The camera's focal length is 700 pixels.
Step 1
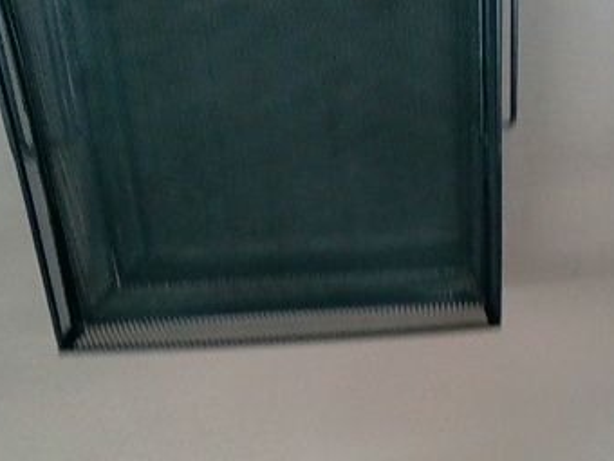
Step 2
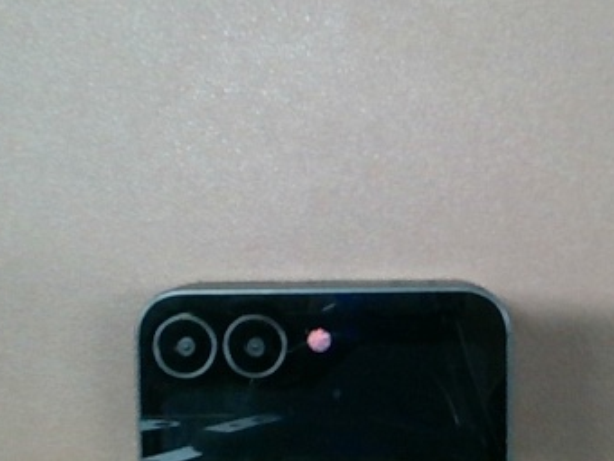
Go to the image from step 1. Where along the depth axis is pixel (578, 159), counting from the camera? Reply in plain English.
The picture puts pixel (578, 159) at a depth of 49.5 cm.
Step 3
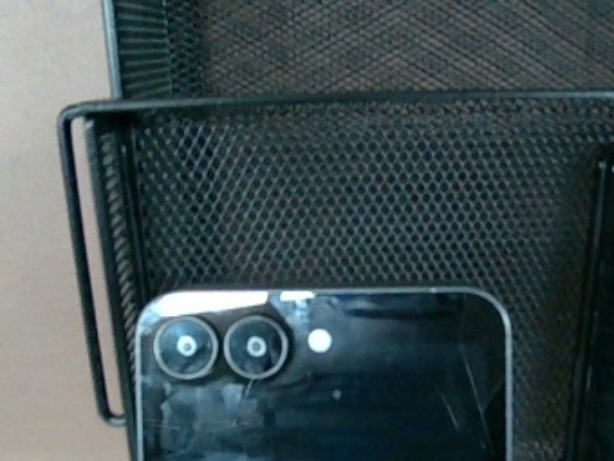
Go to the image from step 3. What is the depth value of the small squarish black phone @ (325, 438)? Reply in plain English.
The depth at the small squarish black phone @ (325, 438) is 13.8 cm.
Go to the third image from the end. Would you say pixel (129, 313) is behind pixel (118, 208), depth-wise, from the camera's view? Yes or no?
no
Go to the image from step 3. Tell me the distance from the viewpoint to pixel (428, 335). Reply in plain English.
The distance between the camera and pixel (428, 335) comes out to 13.6 cm.
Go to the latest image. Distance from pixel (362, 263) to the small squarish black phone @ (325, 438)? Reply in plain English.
From the small squarish black phone @ (325, 438) to pixel (362, 263) it is 8.9 cm.
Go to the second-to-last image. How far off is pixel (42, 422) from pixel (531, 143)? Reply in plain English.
The distance separating pixel (531, 143) and pixel (42, 422) is roughly 12.3 cm.
